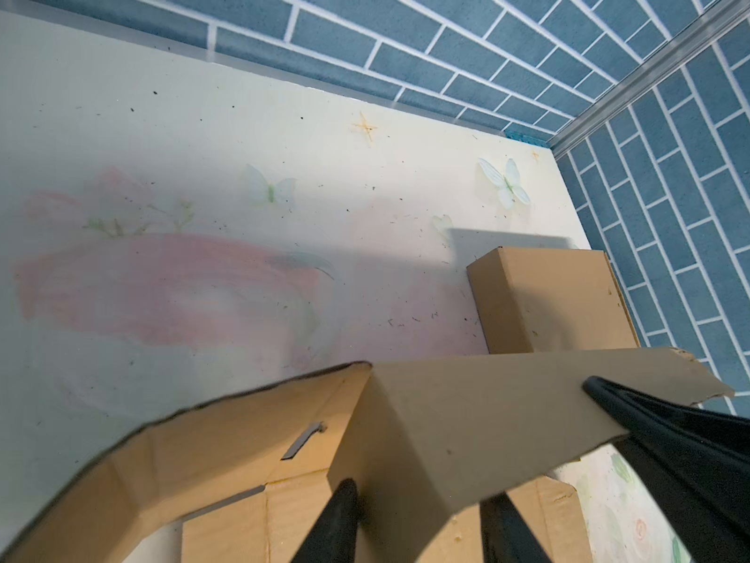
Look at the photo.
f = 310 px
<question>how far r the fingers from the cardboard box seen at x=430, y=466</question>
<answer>2.0 centimetres.</answer>
